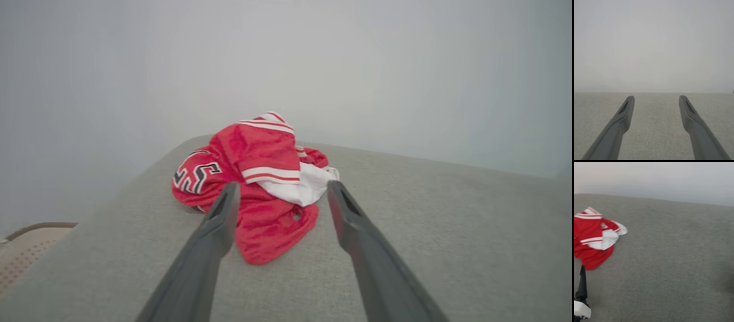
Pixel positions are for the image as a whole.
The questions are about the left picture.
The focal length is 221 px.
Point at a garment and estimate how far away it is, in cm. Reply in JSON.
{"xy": [260, 188], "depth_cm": 25.8}
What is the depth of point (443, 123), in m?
0.577
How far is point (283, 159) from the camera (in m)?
0.271
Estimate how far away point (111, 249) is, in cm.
24.5
